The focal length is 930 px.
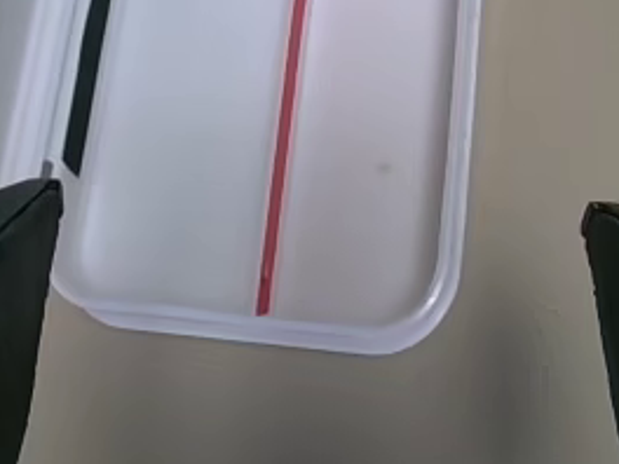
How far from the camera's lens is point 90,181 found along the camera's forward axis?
209mm

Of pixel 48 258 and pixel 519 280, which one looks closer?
pixel 48 258

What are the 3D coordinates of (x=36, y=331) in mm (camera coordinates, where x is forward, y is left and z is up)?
(113, 34, -12)

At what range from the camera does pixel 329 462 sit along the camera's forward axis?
189mm

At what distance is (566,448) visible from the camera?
0.18 m

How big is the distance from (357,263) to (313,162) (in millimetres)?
25

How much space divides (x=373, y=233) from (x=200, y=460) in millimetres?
60

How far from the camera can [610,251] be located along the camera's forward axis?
116mm

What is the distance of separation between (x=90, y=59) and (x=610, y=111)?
0.384 feet

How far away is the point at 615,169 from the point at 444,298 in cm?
4.4

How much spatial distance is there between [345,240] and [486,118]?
4.1 centimetres

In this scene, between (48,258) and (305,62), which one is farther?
(305,62)

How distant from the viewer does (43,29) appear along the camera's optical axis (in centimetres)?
20.4

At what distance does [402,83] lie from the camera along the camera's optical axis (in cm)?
20.4

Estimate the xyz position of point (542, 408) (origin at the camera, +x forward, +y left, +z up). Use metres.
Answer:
(0.184, -0.045, -0.034)

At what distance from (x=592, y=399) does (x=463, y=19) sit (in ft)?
0.27

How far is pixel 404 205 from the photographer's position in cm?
19.8

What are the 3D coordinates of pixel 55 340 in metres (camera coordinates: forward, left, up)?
(0.206, 0.057, -0.024)

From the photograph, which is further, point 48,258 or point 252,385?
point 252,385

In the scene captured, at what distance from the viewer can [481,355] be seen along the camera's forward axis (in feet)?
0.62

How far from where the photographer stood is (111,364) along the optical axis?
0.20m
